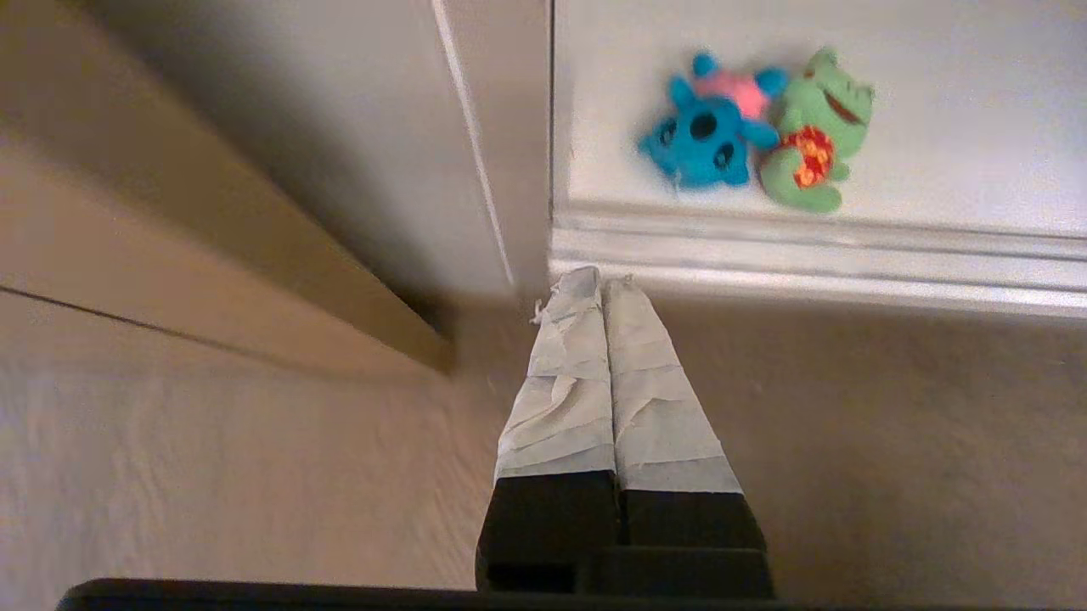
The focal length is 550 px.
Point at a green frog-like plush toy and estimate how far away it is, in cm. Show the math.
Position in the image: (820, 126)
Endpoints: (795, 207), (839, 68)
Span in pixels = sqrt((839 - 795)^2 + (207 - 68)^2) = 146 px
Real span ≈ 17.6 cm
Distance = focal length * real span / span in pixels = 550 * 17.6 / 146 = 66.3 cm
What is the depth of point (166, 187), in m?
0.202
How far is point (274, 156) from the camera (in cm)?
38.4
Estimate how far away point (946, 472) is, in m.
0.749
